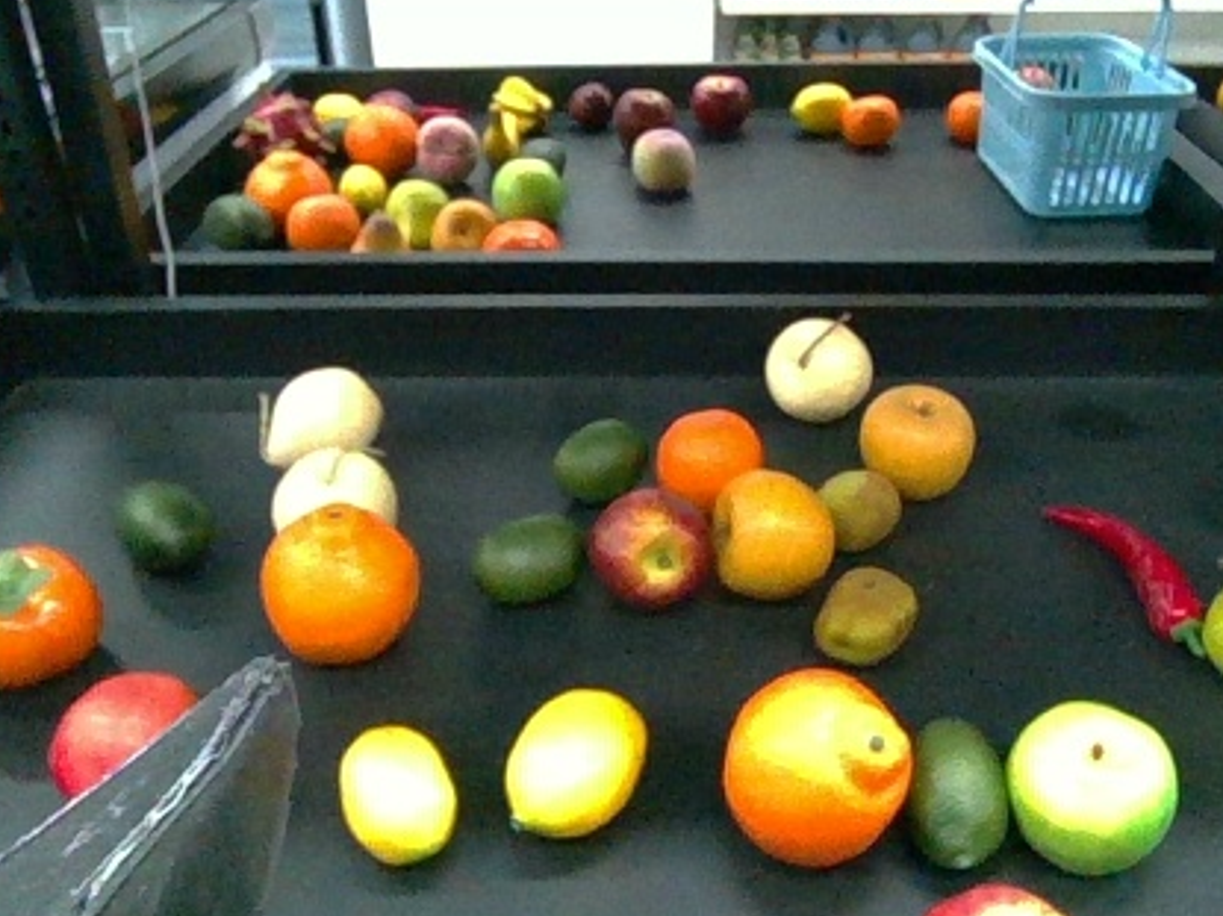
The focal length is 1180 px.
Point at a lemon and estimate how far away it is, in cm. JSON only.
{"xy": [576, 761], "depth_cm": 59.9}
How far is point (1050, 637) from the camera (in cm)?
74.3
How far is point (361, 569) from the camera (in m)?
0.699
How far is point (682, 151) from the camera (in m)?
1.428
